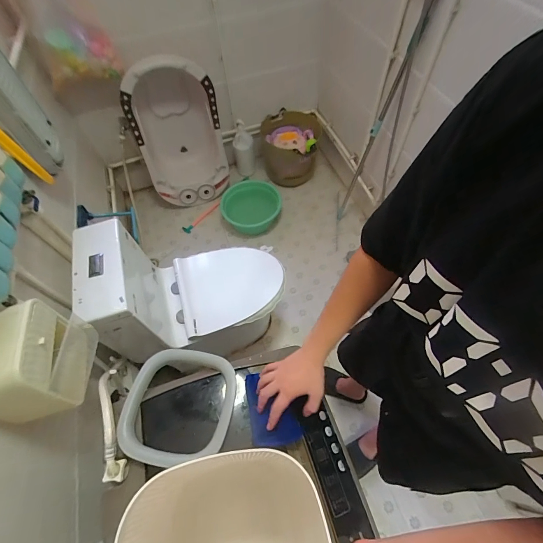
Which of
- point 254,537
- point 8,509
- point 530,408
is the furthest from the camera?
point 8,509

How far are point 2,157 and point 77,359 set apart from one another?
0.541 metres

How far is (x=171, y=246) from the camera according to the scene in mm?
1895

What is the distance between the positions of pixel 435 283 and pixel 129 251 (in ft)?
3.891

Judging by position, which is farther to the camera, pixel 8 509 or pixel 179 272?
pixel 179 272

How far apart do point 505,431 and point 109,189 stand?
202.6 centimetres

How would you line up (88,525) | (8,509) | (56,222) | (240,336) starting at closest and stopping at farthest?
(8,509) < (88,525) < (56,222) < (240,336)

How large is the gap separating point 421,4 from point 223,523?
1.655 m

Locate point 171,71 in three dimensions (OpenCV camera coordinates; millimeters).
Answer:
(-507, -1017, 1518)

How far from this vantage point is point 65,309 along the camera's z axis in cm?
100.7

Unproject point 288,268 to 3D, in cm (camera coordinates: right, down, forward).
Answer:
(10.0, -1.6, 174.9)

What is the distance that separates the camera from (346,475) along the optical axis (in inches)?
24.07

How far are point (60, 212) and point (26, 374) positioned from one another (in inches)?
34.45

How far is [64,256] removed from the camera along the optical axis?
3.612 ft

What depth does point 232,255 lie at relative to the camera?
1.320 metres

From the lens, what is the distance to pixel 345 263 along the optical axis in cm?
176.7

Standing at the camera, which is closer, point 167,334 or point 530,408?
point 530,408

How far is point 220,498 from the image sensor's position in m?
0.561

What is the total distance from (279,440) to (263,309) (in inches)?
25.77

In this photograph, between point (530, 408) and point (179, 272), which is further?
point (179, 272)

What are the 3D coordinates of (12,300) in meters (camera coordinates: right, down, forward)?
(-0.583, 0.065, 0.673)

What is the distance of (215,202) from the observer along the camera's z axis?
202.7 cm

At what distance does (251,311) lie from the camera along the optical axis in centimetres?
121.1
